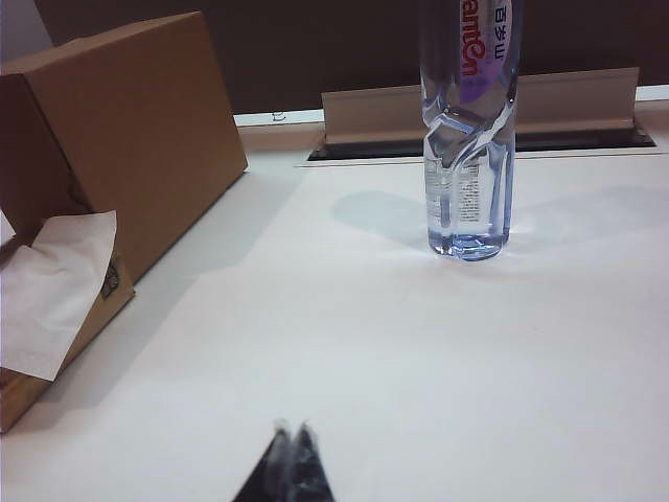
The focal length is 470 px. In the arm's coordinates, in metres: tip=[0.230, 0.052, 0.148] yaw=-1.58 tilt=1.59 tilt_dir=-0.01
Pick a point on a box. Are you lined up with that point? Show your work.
Box: at (136, 126)
Where the gripper would land if lowered straight down: below the picture
Offset right in the picture ≈ -0.166 m
Offset up in the picture ≈ 0.317 m
Picture right, in the arm's axes = (cos(yaw), sin(yaw)) = (cos(-1.58), sin(-1.58)) = (-0.009, -1.000)
Picture up, in the arm's axes = (-sin(yaw), cos(yaw)) = (1.000, -0.009)
Move = offset right × picture right + offset up × picture up = -0.166 × (-0.009, -1.000) + 0.317 × (1.000, -0.009) = (0.318, 0.163) m
Target = tip + move = (0.230, 0.052) + (0.318, 0.163) = (0.548, 0.215) m
Distance to move = √(0.318² + 0.163²) = 0.357 m
Lined up (within 0.02 m)? 0.357 ≥ 0.02, so no
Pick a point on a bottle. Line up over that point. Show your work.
Bottle: at (466, 158)
Where the gripper would land if lowered straight down: below the picture
Offset right in the picture ≈ 0.084 m
Offset up in the picture ≈ 0.247 m
Picture right, in the arm's axes = (cos(yaw), sin(yaw)) = (cos(-1.58), sin(-1.58)) = (-0.009, -1.000)
Picture up, in the arm's axes = (-sin(yaw), cos(yaw)) = (1.000, -0.009)
Move = offset right × picture right + offset up × picture up = 0.084 × (-0.009, -1.000) + 0.247 × (1.000, -0.009) = (0.246, -0.086) m
Target = tip + move = (0.230, 0.052) + (0.246, -0.086) = (0.476, -0.034) m
Distance to move = √(0.246² + (-0.086)²) = 0.261 m
Lined up to begin with (within 0.02 m)? 0.261 ≥ 0.02, so no
